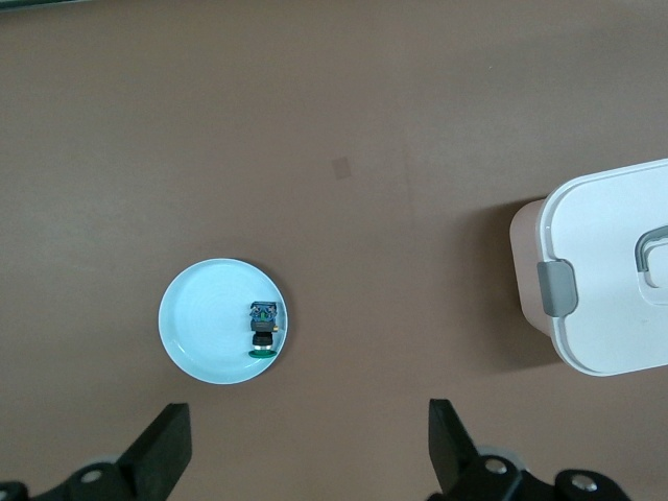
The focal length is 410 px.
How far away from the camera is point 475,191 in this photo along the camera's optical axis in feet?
1.979

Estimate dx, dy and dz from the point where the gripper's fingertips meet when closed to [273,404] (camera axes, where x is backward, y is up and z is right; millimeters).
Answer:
(-448, -164, -86)

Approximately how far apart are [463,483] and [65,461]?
28.46 inches

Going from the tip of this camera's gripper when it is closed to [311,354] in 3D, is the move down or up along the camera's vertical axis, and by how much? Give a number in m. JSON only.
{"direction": "down", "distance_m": 0.087}

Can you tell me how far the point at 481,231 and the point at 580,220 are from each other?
0.166 metres

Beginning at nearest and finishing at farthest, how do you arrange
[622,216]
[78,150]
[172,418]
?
[172,418]
[622,216]
[78,150]

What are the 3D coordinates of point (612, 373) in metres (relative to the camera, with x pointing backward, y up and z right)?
(-0.472, -0.139, 0.324)

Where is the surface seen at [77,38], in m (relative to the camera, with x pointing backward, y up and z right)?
(-0.572, 0.309, -0.370)

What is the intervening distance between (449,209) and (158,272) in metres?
0.442

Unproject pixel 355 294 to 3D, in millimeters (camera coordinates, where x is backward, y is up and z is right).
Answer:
(-606, -60, 27)

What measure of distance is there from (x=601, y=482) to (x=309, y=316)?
0.525m

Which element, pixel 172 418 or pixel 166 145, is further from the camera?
pixel 166 145

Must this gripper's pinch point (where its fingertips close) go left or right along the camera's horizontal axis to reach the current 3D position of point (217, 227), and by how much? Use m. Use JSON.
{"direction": "left", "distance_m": 0.165}

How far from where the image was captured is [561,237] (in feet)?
1.484

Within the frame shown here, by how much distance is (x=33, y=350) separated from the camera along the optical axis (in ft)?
1.955

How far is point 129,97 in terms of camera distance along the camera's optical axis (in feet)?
1.899

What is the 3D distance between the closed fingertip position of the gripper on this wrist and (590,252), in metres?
0.419

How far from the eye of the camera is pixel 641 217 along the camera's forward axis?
45.1 cm

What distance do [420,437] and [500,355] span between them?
0.178 meters

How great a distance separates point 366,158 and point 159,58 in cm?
33.1

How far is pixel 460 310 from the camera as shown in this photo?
2.011 ft

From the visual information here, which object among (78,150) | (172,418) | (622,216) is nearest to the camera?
(172,418)

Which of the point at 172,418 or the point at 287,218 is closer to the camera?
the point at 172,418

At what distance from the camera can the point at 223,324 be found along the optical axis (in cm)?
60.0

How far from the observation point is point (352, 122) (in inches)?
23.28

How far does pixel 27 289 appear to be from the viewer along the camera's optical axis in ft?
1.936
